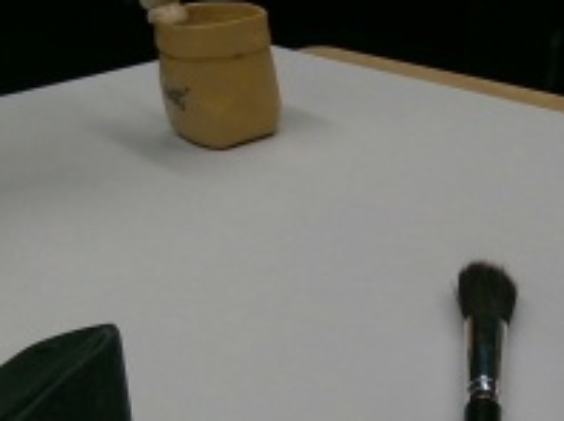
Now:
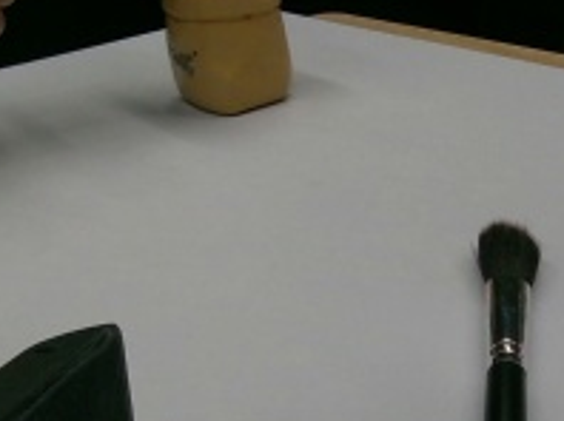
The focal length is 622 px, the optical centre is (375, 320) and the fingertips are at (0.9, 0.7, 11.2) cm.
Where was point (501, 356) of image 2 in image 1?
[478, 393]
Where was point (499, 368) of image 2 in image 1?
[476, 405]
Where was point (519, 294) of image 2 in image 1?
[497, 332]
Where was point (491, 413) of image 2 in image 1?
out of view
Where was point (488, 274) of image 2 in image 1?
[467, 311]
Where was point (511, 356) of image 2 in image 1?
[487, 394]
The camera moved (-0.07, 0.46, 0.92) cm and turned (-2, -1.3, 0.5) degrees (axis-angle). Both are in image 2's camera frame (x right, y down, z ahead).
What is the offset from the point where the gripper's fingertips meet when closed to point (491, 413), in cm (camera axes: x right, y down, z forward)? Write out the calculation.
Match in image 1: out of view, so can't triangulate
Estimated depth ≈ 16.9 cm
Right of the camera = (x - centre x) * depth / focal length = (491 - 375) * 16.9 / 622 = 3.2 cm
Down from the camera = (y - centre y) * depth / focal length = (413 - 320) * 16.9 / 622 = 2.5 cm
Offset = (right, down, depth) - fingertips = (3.2, 2.5, 16.9) - (0.9, 0.7, 11.2) = (2.3, 1.8, 5.7) cm
Would the fingertips close on that exact spot? no
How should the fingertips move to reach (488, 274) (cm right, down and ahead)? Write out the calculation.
Match in image 1: (467, 311)
Lens distortion: small
Without the rotation = (467, 311) rotated by (2, 1.3, -0.5) degrees = (481, 288)
Shift in y = 288 - 274 = 14 px
Pixels from centre = 288 - 320 = -32 px
Depth = (focal length * move down - pixels from centre * move ahead) / shift = (622 * 0.46 - (-32) * 0.92) / 14 = (286.12 - (-29.44)) / 14 = 315.56 / 14 = 22.5 cm
Right of the camera = (x - centre x) * depth / focal length = (488 - 375) * 22.5 / 622 = 4.1 cm
Down from the camera = (y - centre y) * depth / focal length = (274 - 320) * 22.5 / 622 = -1.7 cm
Offset = (right, down, depth) - fingertips = (4.1, -1.7, 22.5) - (0.9, 0.7, 11.2) = (3.2, -2.4, 11.3) cm
Would the fingertips close on that exact spot? no
